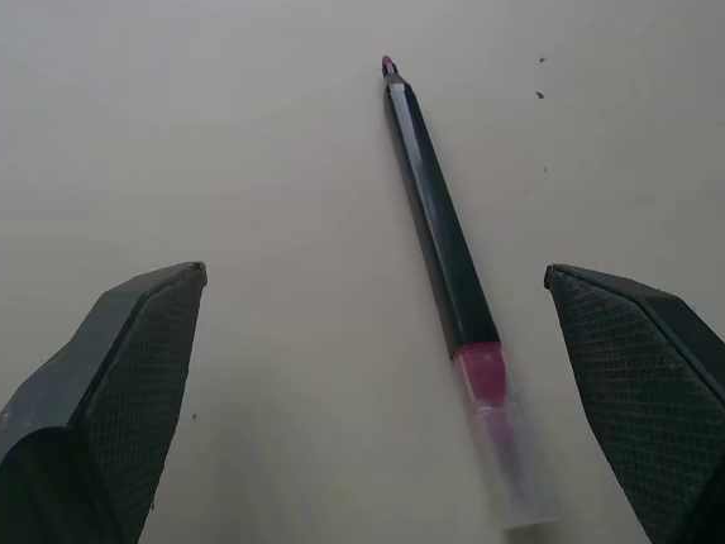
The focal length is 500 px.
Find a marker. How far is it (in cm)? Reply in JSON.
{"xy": [521, 490], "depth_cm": 9.5}
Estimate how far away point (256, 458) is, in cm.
9.5
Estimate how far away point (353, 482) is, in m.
0.099
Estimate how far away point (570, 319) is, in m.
0.092
